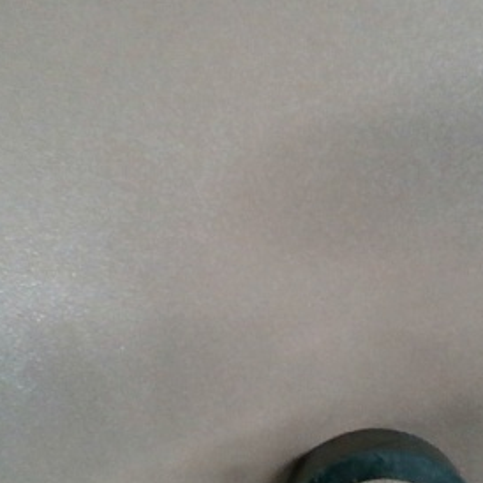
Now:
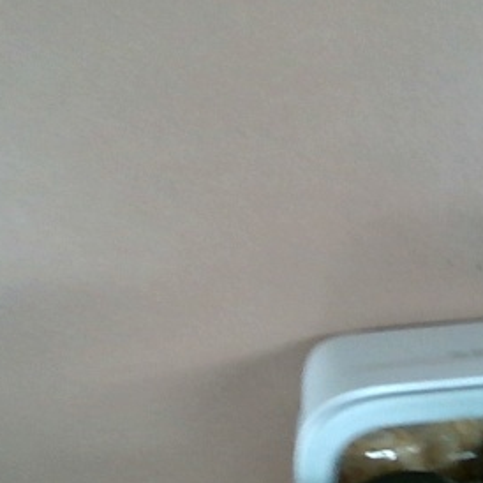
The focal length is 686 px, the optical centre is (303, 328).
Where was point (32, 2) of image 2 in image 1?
[169, 51]
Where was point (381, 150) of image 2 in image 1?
out of view
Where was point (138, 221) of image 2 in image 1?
[408, 366]
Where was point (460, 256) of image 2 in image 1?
out of view
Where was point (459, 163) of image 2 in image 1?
out of view
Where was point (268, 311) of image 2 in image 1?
out of view
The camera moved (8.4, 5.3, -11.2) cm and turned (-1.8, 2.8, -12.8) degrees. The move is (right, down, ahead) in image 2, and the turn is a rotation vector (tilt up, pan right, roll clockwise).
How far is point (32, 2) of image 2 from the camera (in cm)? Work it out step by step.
Match in image 1: (169, 51)
Lens distortion: small
Without the rotation = (169, 51) rotated by (1.8, -2.8, 12.8) degrees = (201, -4)
Parallax in x = 201 − 32 = 169 px
Pixels from centre = 201 − 303 = -102 px
Depth = (focal length × move right − pixels from centre × move ahead) ÷ parallax = (686 × 8.4 − (-102) × (-11.2)) ÷ 169 = (5762.4 − 1142.4) ÷ 169 = 4620 ÷ 169 = 27.3 cm
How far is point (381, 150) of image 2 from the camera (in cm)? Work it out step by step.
Match in image 1: out of view, so can't triangulate
Depth by eye ≈ 27.8 cm
